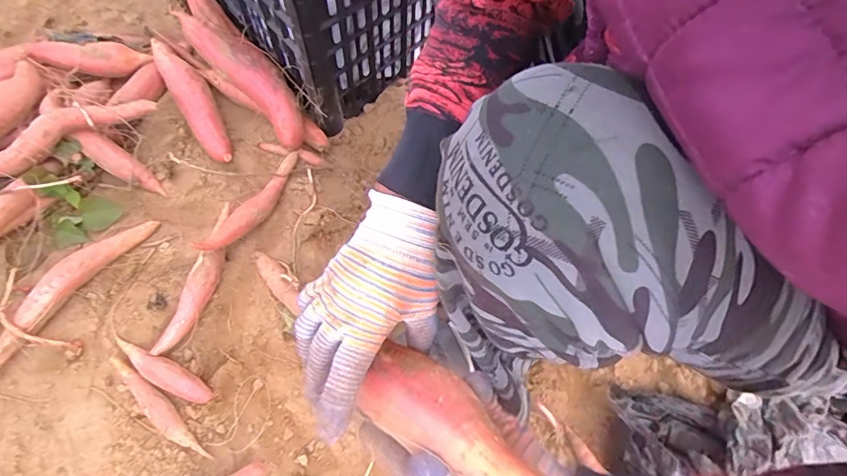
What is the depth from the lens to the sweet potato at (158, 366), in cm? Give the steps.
Opposite edges: (115, 341), (213, 395)
True size across the view ≈ 12.3 cm
Size in pixels = √((213 − 115)² + (395 − 341)²) = 112 px
Focal length ≈ 460 px
Distance = focal length × true size / size in pixels = 460 × 12.3 / 112 = 50.5 cm
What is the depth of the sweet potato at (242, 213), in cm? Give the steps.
Opposite edges: (198, 250), (298, 152)
True size across the view ≈ 18.3 cm
Size in pixels = √((298 − 198)² + (250 − 152)²) = 140 px
Distance = focal length × true size / size in pixels = 460 × 18.3 / 140 = 60.1 cm
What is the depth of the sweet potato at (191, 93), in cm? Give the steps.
Opposite edges: (156, 39), (226, 162)
True size across the view ≈ 21.0 cm
Size in pixels = √((226 − 156)² + (162 − 39)²) = 142 px
Distance = focal length × true size / size in pixels = 460 × 21.0 / 142 = 68.0 cm
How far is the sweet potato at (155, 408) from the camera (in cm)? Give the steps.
Opposite edges: (119, 358), (202, 456)
True size across the view ≈ 13.6 cm
Size in pixels = √((202 − 119)² + (456 − 358)²) = 128 px
Distance = focal length × true size / size in pixels = 460 × 13.6 / 128 = 48.9 cm
